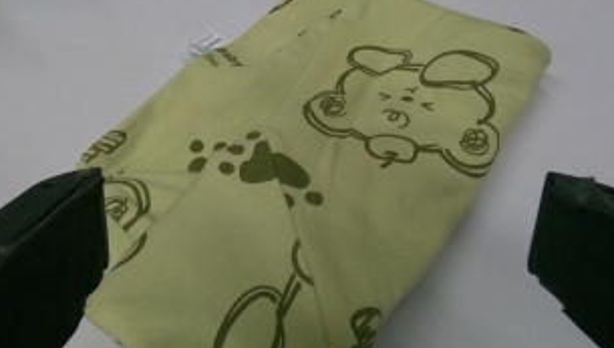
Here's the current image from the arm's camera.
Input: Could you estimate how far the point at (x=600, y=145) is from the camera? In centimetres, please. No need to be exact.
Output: About 22 cm
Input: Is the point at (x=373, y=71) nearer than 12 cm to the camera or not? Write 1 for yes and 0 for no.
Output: 0
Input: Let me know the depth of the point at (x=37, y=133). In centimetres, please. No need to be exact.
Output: About 23 cm
